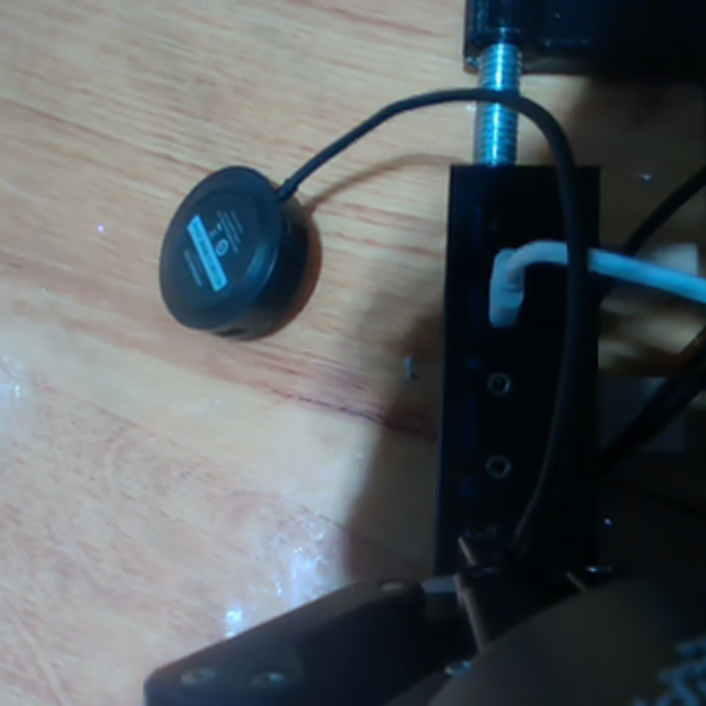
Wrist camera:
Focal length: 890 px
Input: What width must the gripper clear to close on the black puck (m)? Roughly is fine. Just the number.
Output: 0.05
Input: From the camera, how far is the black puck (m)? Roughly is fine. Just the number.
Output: 0.31
